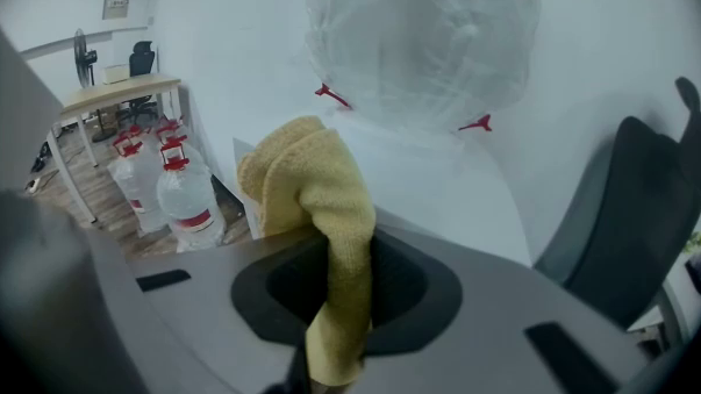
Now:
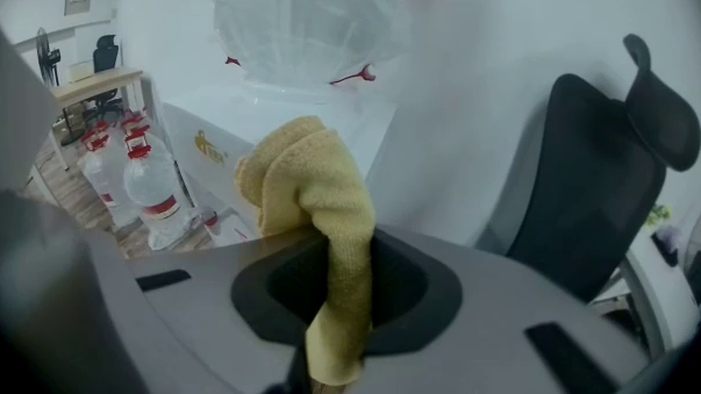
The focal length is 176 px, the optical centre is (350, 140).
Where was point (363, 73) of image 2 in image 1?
[484, 123]
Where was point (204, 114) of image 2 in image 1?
hidden
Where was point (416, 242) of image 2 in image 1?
on the gripper
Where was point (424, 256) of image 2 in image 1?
on the gripper
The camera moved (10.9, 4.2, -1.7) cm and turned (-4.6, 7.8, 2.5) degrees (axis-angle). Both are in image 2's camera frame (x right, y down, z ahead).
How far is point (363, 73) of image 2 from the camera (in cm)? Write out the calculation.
Same point in image 1: (484, 123)
Lens distortion: too large to triangulate
Depth by eye ≈ 20.3 cm
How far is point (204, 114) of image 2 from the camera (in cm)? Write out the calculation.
Same point in image 1: hidden, so can't triangulate
Depth by eye ≈ 13.6 cm
